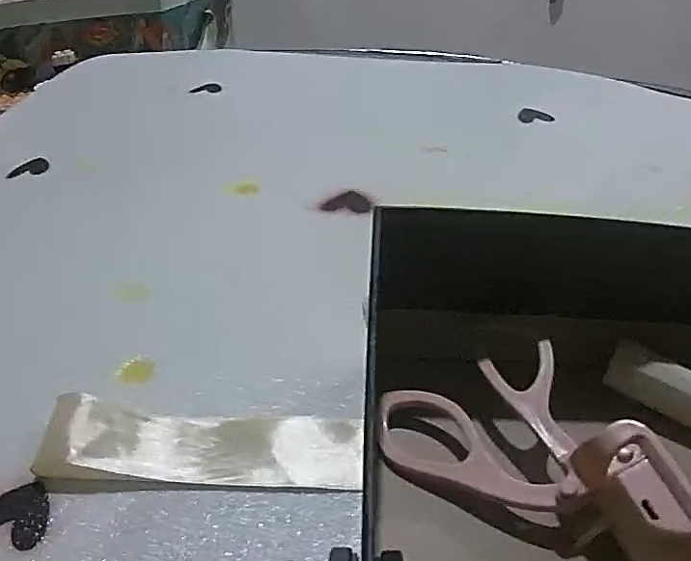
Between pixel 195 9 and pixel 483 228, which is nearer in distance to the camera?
pixel 483 228

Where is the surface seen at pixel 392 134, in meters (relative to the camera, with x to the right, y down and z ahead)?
(0.030, -0.097, 0.471)

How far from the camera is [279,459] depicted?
240 millimetres

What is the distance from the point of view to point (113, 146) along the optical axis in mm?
465

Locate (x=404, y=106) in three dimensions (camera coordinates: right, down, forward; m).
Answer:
(0.042, -0.128, 0.514)

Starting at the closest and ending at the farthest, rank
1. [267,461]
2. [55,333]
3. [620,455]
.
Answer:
[620,455] → [267,461] → [55,333]

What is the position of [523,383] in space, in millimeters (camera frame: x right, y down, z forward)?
(65, 37, 255)

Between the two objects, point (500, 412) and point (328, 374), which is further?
point (328, 374)

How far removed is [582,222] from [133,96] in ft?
1.339

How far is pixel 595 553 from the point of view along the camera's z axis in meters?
0.202

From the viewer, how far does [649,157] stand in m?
0.462

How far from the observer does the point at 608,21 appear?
112.3cm

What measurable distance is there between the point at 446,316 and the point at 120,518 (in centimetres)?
14.2

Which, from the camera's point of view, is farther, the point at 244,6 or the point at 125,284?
the point at 244,6

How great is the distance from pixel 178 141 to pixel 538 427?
33.1cm

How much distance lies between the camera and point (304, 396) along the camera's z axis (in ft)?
0.871

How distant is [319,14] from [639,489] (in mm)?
1163

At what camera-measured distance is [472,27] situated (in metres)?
1.178

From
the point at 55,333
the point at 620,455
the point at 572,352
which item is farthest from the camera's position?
the point at 55,333

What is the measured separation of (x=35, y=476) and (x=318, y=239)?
184mm

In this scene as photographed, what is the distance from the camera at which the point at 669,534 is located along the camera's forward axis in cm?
17.3

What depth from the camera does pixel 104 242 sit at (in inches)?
14.23

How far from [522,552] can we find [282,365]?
12.1 centimetres
